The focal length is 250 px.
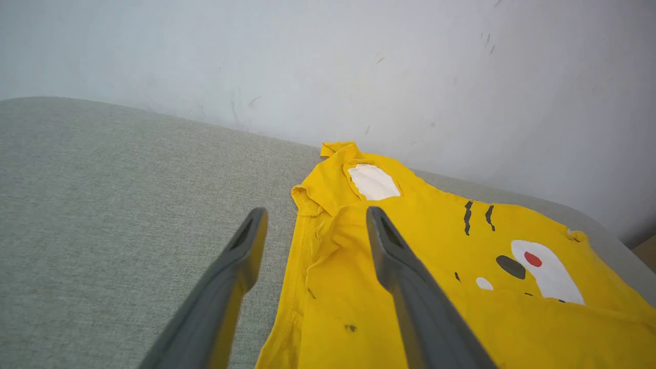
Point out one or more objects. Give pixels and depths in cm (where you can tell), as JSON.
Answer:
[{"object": "garment", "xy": [435, 266]}, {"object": "pale wall", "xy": [359, 66], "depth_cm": 43.8}]

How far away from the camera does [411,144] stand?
541 millimetres

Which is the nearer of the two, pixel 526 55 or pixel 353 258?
pixel 353 258

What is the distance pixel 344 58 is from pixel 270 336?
16.25 inches

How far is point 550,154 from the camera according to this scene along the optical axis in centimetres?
56.1

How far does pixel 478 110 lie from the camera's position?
19.42 inches

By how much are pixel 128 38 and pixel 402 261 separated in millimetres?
542

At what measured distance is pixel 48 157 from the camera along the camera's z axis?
231 millimetres

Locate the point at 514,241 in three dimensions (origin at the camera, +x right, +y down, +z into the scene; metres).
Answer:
(0.233, 0.079, 0.304)

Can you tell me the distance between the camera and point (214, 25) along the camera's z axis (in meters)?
0.394

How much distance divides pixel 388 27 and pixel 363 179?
26.2 centimetres

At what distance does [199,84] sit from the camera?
0.455 meters

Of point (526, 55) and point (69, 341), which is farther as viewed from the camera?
point (526, 55)

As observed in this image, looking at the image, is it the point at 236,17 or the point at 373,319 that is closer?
the point at 373,319

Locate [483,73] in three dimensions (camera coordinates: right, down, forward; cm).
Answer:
(28.6, -18.8, 44.7)

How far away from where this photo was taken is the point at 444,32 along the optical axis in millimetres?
405

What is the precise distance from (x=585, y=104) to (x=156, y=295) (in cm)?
75.0

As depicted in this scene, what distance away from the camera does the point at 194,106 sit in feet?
1.580
